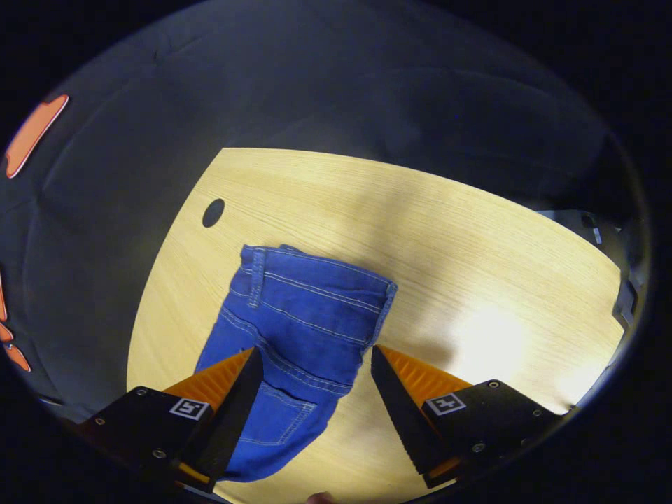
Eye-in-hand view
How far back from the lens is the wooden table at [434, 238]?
Approx. 7.2 in.
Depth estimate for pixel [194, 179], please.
Approx. 15.5 in.
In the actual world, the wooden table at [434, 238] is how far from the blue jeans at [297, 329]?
Approx. 5.8 in.
